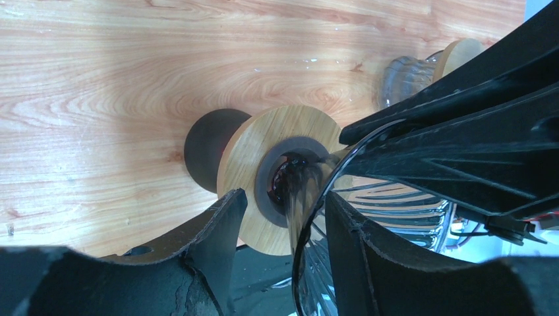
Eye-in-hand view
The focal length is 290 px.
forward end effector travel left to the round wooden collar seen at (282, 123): 4.7 centimetres
